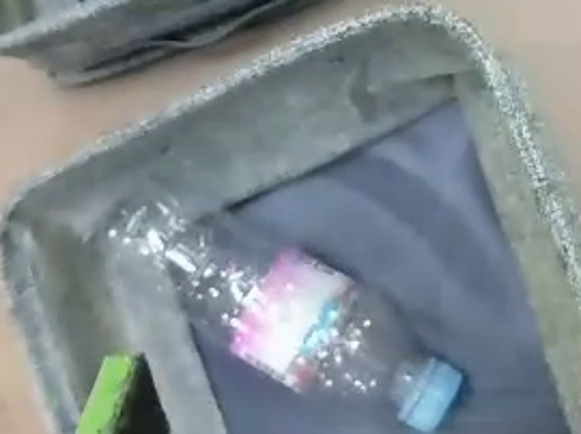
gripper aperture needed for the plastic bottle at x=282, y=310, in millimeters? My estimate is 52 mm.
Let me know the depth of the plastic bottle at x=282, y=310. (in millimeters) Its depth is about 314 mm.
